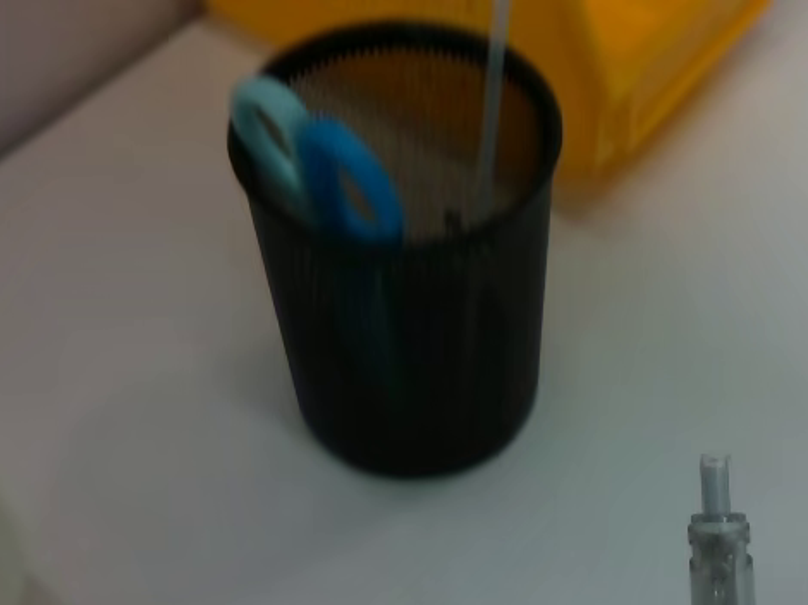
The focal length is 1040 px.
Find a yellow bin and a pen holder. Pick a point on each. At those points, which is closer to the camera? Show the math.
Yellow bin: at (623, 61), depth ~ 34.3 cm
Pen holder: at (413, 336), depth ~ 27.1 cm
Comparison: 27.1 < 34.3
Closer to the camera: pen holder
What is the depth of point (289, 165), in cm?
25.5
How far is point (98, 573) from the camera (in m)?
0.307
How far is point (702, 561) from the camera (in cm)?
30.8
